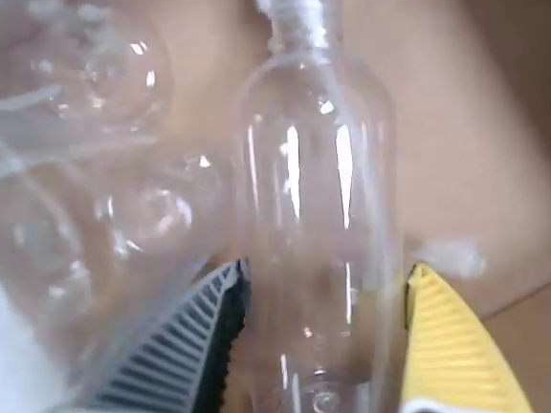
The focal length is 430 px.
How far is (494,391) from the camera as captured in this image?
93mm

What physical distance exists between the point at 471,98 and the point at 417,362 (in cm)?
6.8

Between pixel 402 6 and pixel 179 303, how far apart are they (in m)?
0.10

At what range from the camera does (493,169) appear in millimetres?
117

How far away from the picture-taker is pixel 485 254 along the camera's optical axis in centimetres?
12.2

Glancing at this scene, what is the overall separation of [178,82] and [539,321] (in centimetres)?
11.6

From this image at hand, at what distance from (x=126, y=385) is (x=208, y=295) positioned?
35 millimetres

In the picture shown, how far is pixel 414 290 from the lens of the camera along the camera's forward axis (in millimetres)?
126

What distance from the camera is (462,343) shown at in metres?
0.11

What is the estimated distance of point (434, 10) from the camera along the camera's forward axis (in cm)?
10.9

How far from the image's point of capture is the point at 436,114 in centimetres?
11.5

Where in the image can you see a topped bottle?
[312,169]

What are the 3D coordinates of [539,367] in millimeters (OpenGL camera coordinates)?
(63, -38, -104)

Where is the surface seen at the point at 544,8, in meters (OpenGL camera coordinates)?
(0.067, 0.050, -0.108)

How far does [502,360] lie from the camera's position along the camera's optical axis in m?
0.10
